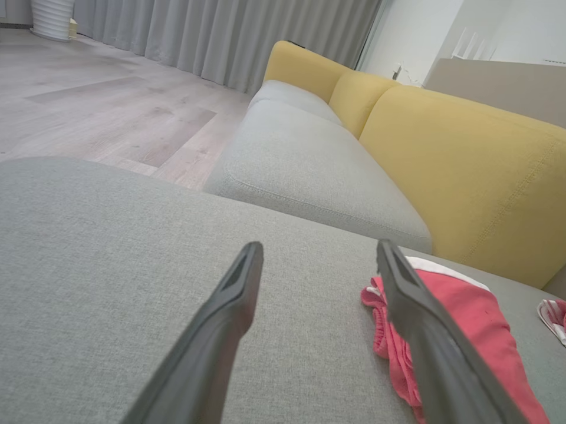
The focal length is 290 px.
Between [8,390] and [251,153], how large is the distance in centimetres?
59.8

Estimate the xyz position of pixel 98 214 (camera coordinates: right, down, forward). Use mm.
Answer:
(-190, 3, 320)

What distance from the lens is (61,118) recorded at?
4.505 feet

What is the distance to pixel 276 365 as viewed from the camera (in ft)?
0.71

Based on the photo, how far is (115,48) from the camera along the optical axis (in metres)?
3.27

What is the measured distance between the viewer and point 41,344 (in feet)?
0.62

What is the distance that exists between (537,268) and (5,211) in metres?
0.96

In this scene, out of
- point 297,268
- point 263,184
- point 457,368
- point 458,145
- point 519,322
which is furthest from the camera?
point 458,145

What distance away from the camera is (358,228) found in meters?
0.63

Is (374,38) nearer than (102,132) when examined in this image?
No

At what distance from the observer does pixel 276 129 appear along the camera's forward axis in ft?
3.10

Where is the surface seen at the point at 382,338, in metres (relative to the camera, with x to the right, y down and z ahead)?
(0.088, 0.112, 0.240)

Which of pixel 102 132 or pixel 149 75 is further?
pixel 149 75

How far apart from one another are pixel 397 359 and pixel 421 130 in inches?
37.83

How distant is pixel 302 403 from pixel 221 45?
377.2cm

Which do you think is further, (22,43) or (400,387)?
(22,43)

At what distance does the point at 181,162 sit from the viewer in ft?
4.48

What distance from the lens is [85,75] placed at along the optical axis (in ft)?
6.77

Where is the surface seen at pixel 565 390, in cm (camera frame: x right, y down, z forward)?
(32.1, 20.4, 27.1)

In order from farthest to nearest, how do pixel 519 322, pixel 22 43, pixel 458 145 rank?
pixel 22 43 → pixel 458 145 → pixel 519 322

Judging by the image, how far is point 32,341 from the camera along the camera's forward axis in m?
0.19

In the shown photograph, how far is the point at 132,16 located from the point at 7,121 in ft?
8.86

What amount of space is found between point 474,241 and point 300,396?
0.62 metres
